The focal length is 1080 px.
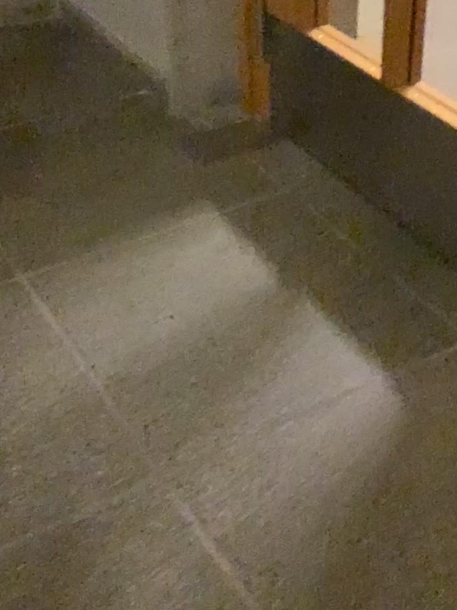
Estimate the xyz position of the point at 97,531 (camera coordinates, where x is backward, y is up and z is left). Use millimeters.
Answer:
(-1779, -362, 209)

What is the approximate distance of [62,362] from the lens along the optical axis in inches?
83.3

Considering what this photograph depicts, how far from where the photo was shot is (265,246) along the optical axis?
95.0 inches

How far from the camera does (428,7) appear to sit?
3.62 metres

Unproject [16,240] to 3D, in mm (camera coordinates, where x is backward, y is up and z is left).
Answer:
(-2468, 144, 476)

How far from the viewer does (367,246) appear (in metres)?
2.39

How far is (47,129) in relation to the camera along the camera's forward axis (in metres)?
2.90

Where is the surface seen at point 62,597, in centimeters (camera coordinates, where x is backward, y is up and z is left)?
(-168, -44, 25)

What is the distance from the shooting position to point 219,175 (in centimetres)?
269

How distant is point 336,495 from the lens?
1.81 metres

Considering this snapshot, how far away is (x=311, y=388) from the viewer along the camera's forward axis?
2.03 metres

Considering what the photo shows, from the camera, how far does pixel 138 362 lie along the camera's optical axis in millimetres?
2103
